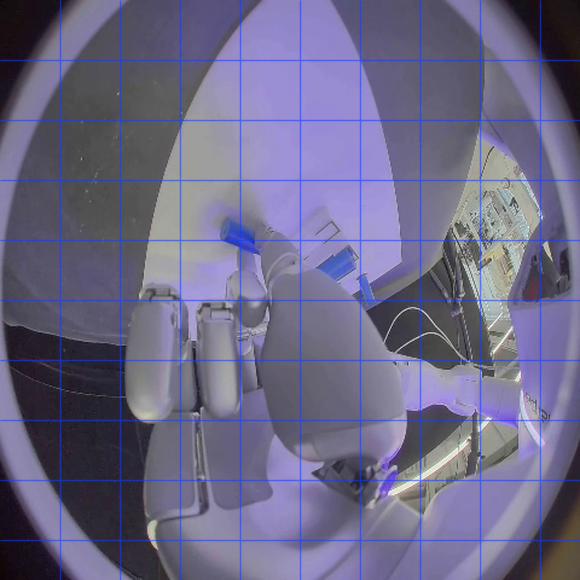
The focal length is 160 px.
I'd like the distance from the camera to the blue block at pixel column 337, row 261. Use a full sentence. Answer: The blue block at pixel column 337, row 261 appears at a camera distance of 158 mm.
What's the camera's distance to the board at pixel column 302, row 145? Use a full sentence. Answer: From the viewpoint of this photo, the board at pixel column 302, row 145 is 83 mm away.
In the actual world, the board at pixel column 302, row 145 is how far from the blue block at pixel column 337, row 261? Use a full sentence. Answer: The 3D distance between the board at pixel column 302, row 145 and the blue block at pixel column 337, row 261 comes to 98 mm.
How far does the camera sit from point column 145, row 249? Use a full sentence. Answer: The range from the camera to point column 145, row 249 is 104 mm.
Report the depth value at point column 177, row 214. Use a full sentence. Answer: Seen from the camera, point column 177, row 214 lies at a depth of 91 mm.
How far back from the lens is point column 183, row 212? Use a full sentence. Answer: The camera sees point column 183, row 212 at a depth of 92 mm.
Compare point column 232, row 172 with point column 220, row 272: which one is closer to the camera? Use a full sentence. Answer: Comparing how far point column 232, row 172 and point column 220, row 272 are from the camera, the nearer is point column 232, row 172.
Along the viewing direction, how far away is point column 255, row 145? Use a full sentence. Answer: Seen from the camera, point column 255, row 145 lies at a depth of 76 mm.
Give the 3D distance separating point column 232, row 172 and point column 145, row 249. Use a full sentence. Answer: The 3D distance between point column 232, row 172 and point column 145, row 249 comes to 91 mm.
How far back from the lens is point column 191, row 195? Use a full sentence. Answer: In this image, the depth of point column 191, row 195 is roughly 85 mm.
